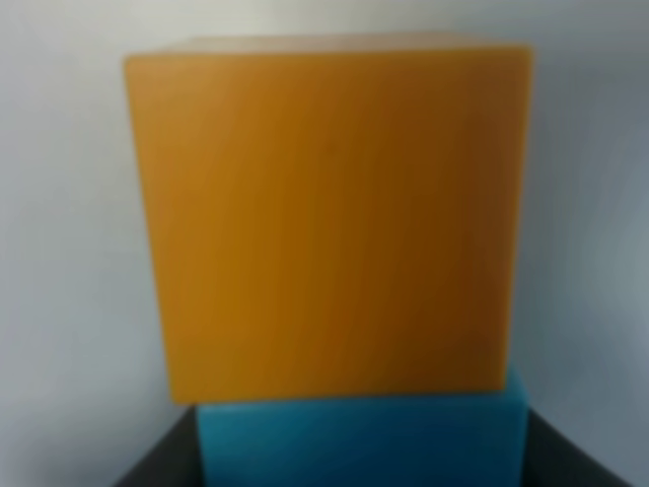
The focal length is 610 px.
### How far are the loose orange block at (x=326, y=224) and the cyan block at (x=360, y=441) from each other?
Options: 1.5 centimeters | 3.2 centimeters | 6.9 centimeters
3.2 centimeters

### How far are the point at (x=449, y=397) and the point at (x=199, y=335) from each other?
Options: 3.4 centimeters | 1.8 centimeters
3.4 centimeters

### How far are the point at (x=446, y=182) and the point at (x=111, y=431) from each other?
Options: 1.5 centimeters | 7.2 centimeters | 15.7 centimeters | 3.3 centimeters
7.2 centimeters

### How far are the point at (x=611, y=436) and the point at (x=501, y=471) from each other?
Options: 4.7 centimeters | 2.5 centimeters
2.5 centimeters

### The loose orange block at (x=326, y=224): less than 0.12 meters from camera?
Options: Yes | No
Yes

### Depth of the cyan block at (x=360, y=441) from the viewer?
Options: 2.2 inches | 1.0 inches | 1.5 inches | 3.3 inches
3.3 inches

